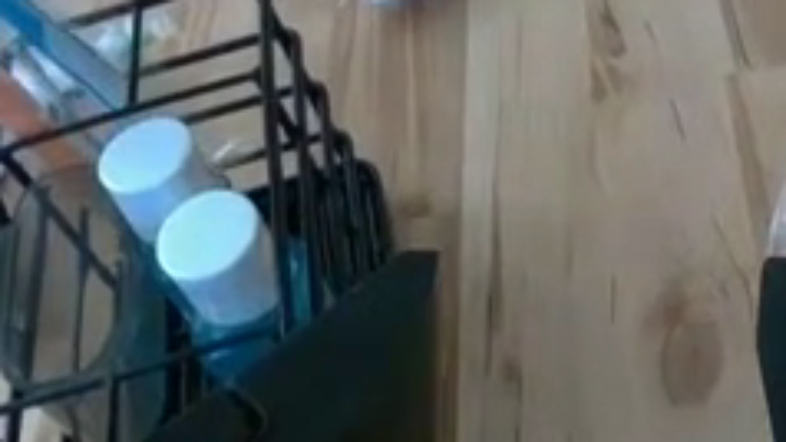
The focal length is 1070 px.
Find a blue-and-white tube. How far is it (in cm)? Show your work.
Pixel: (193, 255)
Edges: (183, 302), (272, 259)
Apparent span = √((272 − 183)² + (302 − 259)²) = 99 px
Actual span ≈ 2.0 cm
Depth = focal length × actual span / apparent span = 1070 × 2.0 / 99 = 21.6 cm
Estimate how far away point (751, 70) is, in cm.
35.3
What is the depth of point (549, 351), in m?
0.302
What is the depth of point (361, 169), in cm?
34.3
